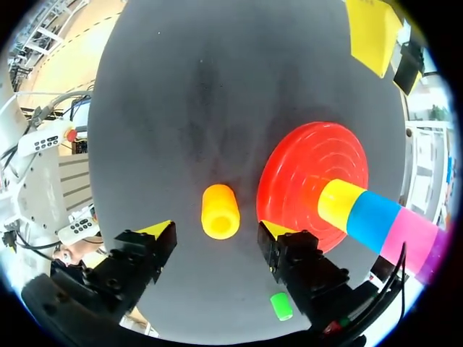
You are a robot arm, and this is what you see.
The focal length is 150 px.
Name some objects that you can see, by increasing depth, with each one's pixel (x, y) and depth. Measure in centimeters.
yellow plastic cup: [221, 215]; 9.7 cm
yellow plastic cup: [338, 198]; 10.9 cm
red round stacking base: [293, 179]; 12.7 cm

